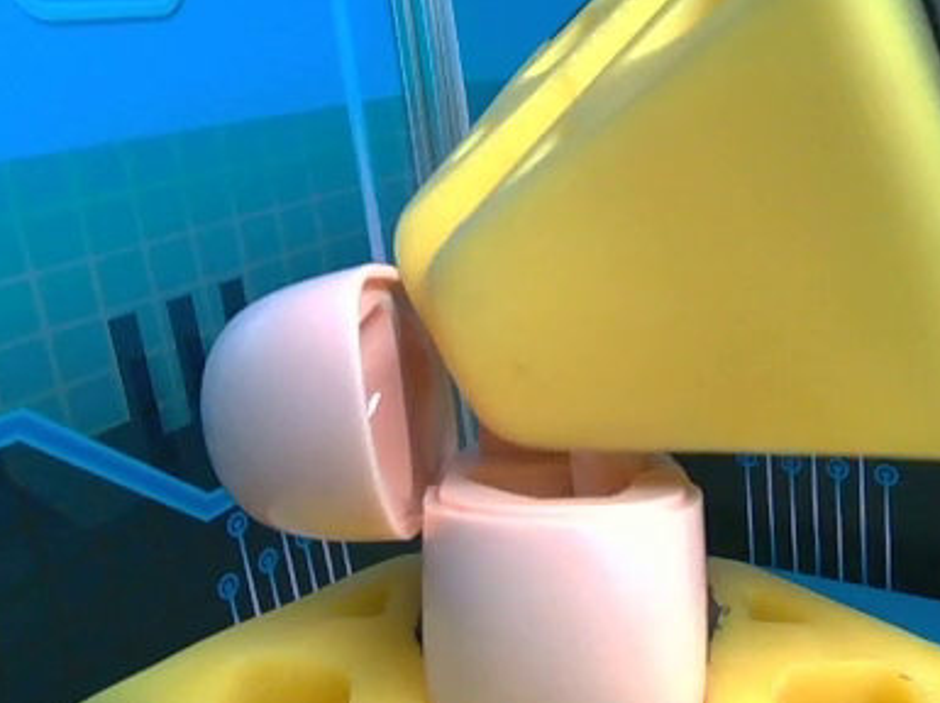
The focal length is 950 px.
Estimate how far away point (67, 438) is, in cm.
56.9
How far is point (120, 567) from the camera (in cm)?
60.0
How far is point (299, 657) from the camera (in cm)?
7.3
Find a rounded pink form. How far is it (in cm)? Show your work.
Position in the image: (330, 435)
Edges: (302, 283), (353, 541)
Apparent size = √((353 - 302)² + (541 - 283)²) = 263 px
True size ≈ 2.1 cm
Depth = focal length × true size / apparent size = 950 × 2.1 / 263 = 7.6 cm
